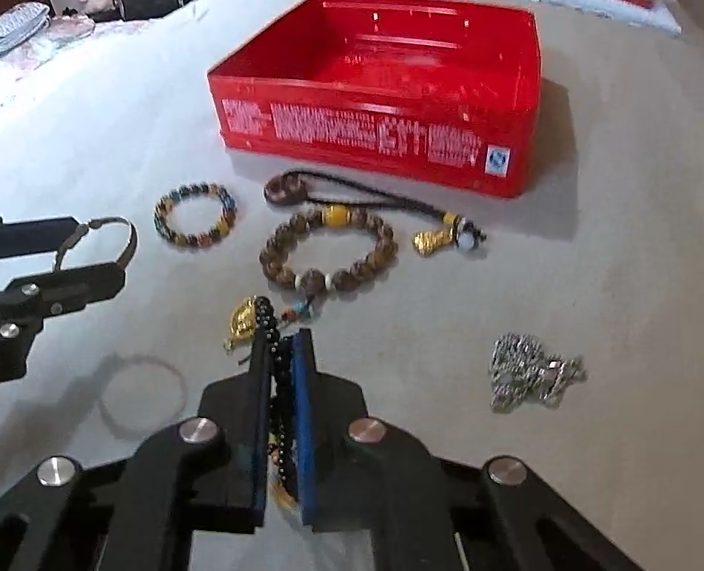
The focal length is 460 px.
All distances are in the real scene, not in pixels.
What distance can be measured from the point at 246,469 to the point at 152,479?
0.054ft

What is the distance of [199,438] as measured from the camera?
0.075 metres

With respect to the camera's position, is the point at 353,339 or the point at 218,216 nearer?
the point at 353,339

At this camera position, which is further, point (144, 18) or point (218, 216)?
point (144, 18)

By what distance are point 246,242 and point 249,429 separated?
0.214 m

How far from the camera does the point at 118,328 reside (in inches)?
9.59

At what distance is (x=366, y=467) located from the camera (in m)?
0.078

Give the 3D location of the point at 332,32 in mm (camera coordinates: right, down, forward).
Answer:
(-15, -287, 463)

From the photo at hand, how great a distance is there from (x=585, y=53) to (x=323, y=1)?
0.327m

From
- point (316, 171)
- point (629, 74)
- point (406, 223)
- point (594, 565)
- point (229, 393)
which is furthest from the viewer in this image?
point (629, 74)

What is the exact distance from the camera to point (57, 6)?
198.7 cm

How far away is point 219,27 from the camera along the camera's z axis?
0.561 meters

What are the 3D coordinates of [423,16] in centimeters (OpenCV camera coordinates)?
(8.6, -27.9, 41.7)

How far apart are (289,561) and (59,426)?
0.465 ft

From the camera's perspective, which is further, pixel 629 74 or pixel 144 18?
pixel 144 18

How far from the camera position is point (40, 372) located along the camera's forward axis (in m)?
0.223

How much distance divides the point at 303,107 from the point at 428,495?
283 mm

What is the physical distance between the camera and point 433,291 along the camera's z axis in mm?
253

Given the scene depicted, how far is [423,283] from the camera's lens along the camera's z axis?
0.842 feet

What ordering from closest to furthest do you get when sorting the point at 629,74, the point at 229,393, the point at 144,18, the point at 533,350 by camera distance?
the point at 229,393 → the point at 533,350 → the point at 629,74 → the point at 144,18

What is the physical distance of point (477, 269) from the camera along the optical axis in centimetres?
26.1

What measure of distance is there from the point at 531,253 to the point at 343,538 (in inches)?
7.53

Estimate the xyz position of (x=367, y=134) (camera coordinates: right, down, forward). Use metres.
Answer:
(0.012, -0.102, 0.300)
